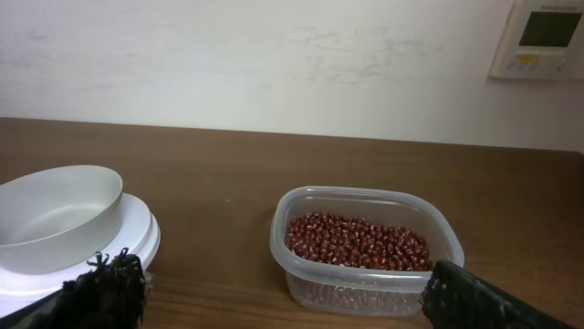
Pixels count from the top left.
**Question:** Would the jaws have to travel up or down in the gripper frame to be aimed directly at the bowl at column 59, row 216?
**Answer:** Down.

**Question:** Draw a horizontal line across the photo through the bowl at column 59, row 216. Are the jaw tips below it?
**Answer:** Yes.

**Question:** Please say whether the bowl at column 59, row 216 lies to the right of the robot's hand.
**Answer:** No.

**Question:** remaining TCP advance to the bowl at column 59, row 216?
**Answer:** Approx. 18.6 cm.

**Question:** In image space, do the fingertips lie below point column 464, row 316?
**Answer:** No.

